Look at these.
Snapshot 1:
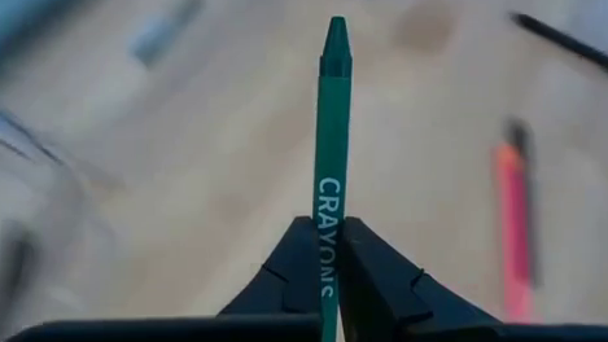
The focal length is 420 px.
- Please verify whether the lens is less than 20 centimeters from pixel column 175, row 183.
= Nope.
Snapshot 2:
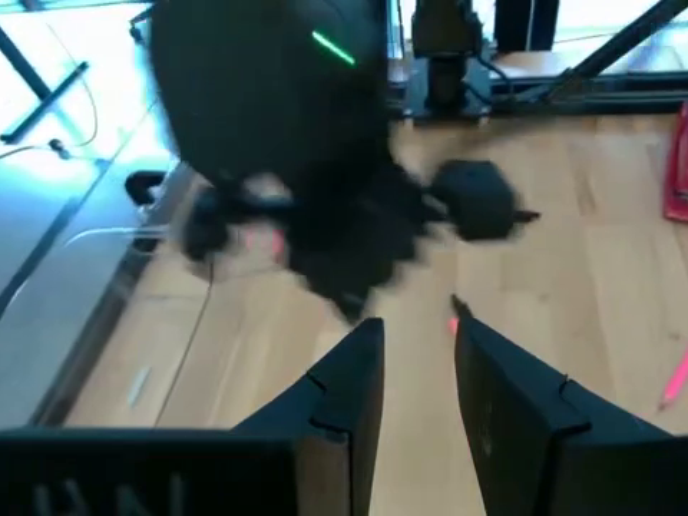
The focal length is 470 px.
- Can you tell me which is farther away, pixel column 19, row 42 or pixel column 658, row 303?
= pixel column 19, row 42
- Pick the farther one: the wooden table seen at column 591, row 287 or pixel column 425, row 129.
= pixel column 425, row 129
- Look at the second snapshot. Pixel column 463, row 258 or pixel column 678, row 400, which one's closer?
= pixel column 678, row 400
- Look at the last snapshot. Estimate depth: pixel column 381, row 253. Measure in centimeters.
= 20.6
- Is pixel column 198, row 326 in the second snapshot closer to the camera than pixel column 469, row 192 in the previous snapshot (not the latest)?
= Nope.
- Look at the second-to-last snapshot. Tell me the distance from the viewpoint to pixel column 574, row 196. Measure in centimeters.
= 35.1
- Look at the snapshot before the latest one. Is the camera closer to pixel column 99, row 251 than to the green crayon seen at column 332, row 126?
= Nope.
